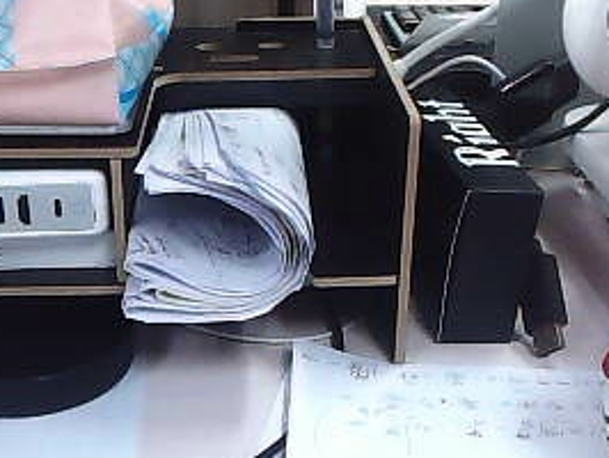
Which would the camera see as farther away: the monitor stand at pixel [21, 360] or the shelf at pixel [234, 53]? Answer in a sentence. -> Depth comparison of the monitor stand at pixel [21, 360] and the shelf at pixel [234, 53]: the farther is the shelf.
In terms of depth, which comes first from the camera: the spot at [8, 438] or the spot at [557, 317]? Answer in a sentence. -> Of the spot at [8, 438] and the spot at [557, 317], the one in front from the camera's view is the spot at [8, 438].
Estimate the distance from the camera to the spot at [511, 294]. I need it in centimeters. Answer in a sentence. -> From the lens, the spot at [511, 294] is about 49.5 cm away.
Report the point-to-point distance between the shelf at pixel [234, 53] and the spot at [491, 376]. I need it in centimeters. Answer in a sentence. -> The estimated distance from the spot at [491, 376] to the shelf at pixel [234, 53] is 21.5 cm.
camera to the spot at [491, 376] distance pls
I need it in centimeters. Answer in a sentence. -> The picture puts the spot at [491, 376] at a depth of 48.0 cm.
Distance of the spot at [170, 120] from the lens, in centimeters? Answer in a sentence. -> From where the picture was taken, the spot at [170, 120] is about 50.0 cm away.
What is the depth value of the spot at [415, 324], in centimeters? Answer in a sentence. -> In camera coordinates, the spot at [415, 324] has a depth of 52.2 cm.
